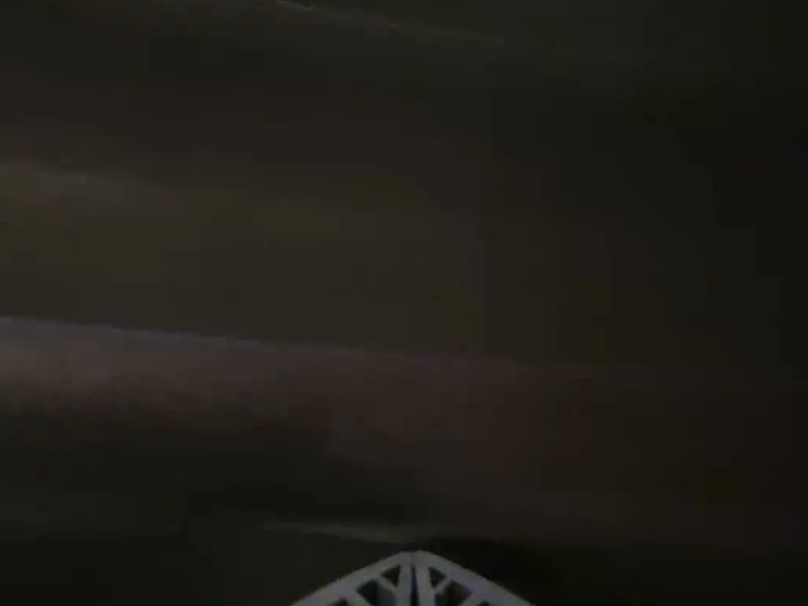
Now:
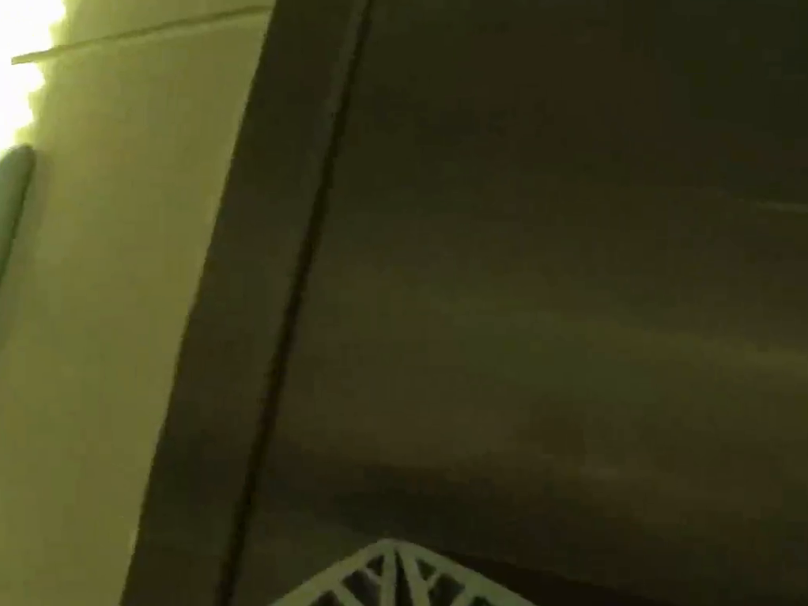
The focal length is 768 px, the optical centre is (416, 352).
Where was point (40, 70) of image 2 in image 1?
hidden
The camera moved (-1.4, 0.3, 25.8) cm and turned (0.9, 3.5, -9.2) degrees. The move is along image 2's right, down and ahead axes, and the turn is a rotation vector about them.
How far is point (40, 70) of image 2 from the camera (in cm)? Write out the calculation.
Match in image 1: hidden, so can't triangulate
Depth ≈ 23.4 cm
